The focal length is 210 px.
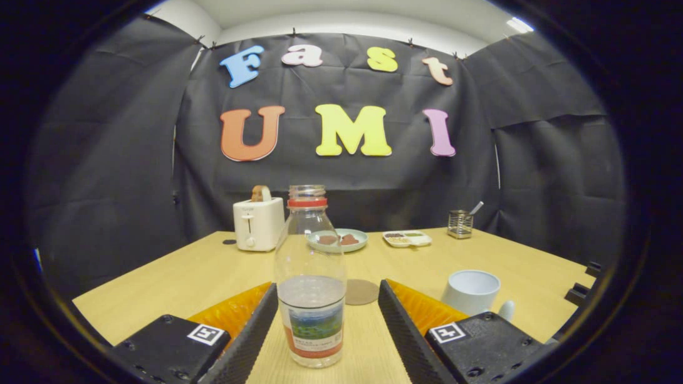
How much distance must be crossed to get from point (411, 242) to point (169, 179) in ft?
3.531

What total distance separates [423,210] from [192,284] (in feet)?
3.173

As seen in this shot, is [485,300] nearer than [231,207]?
Yes

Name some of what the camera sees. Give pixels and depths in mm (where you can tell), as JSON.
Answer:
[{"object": "round coaster", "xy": [363, 291], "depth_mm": 322}, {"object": "wire holder", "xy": [459, 222]}, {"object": "plate", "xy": [338, 240]}, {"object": "bottle", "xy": [311, 274], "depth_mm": 136}, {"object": "big wooden desk", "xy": [183, 274], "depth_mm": 323}, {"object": "cup", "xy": [470, 291]}]

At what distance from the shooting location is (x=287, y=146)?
2.853 ft

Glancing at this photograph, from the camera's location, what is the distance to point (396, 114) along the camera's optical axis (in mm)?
955

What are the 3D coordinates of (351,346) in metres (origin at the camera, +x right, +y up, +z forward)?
(0.017, -0.207, 0.174)

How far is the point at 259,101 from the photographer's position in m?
0.871

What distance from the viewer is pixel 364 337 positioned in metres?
0.194

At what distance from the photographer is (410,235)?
0.701 m

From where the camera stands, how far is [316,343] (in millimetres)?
127

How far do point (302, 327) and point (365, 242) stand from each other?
498 mm

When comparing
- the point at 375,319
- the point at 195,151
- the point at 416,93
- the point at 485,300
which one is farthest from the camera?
the point at 416,93

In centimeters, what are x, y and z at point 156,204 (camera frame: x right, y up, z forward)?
(-80.7, -4.1, 63.0)

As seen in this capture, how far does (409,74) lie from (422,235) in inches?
40.96

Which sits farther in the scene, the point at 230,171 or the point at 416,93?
the point at 416,93

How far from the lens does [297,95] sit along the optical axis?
0.896 metres

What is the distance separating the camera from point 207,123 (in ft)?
2.659
